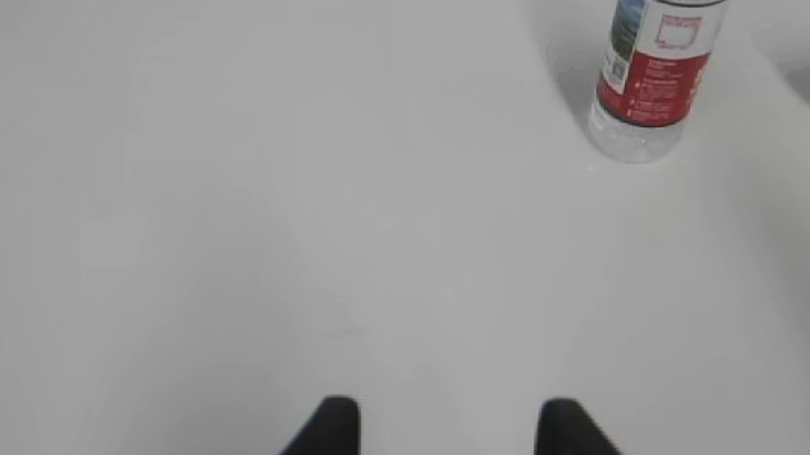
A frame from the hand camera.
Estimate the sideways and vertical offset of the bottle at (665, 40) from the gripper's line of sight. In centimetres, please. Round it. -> 12 centimeters right and 2 centimeters up to line up with the bottle at (665, 40).
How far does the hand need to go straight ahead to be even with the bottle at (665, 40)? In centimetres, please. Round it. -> 33 centimeters.
